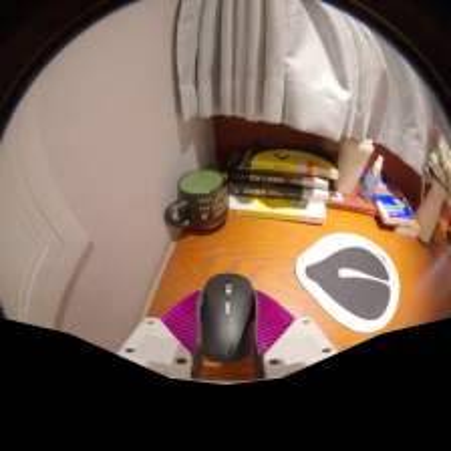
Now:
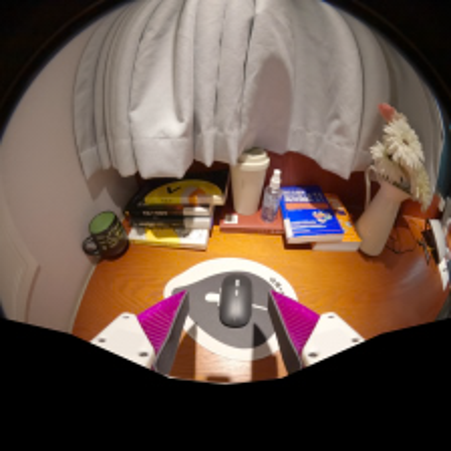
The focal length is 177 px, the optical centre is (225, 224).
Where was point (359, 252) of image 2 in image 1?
[417, 238]
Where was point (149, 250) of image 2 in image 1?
[259, 223]
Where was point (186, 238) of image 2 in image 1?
[305, 210]
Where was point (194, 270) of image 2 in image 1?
[320, 246]
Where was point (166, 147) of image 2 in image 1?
[332, 107]
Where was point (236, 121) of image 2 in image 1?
[369, 107]
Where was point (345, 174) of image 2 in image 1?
[419, 170]
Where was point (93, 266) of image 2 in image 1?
[173, 244]
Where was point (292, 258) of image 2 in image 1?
[386, 238]
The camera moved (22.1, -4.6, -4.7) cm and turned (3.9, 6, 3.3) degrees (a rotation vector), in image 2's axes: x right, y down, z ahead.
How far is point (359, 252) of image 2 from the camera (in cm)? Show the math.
Match in image 1: (417, 238)
Lens distortion: too large to triangulate
Depth ≈ 38.1 cm
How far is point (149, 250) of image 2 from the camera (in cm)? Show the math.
Match in image 1: (259, 223)
Lens distortion: too large to triangulate
Depth ≈ 41.0 cm
